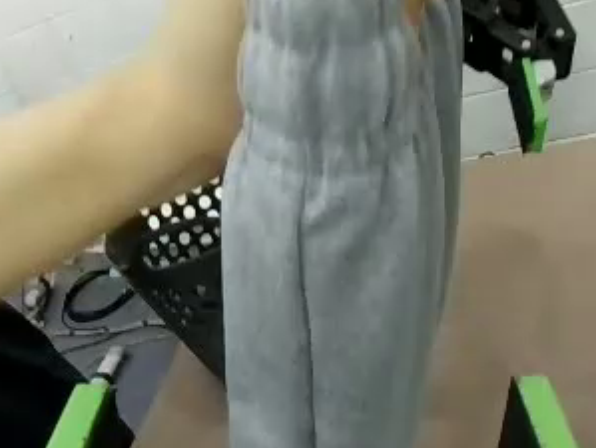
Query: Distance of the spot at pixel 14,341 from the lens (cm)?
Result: It's 68.4 cm away.
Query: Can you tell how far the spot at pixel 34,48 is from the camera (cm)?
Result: That's 206.3 cm.
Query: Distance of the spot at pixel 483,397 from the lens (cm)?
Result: Depth: 63.0 cm.
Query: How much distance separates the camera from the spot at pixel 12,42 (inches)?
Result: Roughly 81.2 in from the viewpoint.
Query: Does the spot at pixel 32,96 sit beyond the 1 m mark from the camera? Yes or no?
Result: Yes.
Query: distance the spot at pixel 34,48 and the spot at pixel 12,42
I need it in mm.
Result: My estimate is 79 mm.
